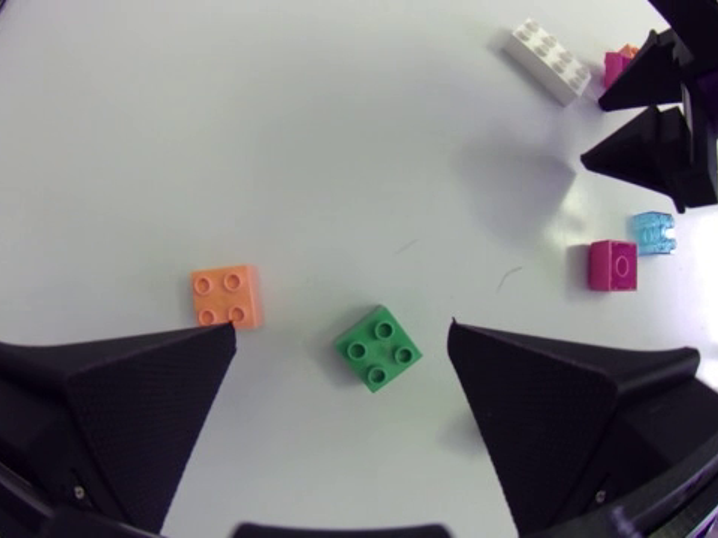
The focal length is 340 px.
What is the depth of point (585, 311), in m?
0.18
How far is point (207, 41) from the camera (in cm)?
19.4
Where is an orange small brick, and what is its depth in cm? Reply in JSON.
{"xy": [226, 293], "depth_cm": 15.7}
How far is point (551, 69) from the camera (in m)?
0.17
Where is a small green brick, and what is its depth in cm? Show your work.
Position in the image: (379, 351)
Endpoints: (352, 368), (402, 330)
Size in pixels = sqrt((402 - 352)**2 + (368 - 330)**2) = 63 px
Actual size ~ 3.0 cm
Depth = focal length * actual size / size in pixels = 340 * 3.0 / 63 = 16.2 cm
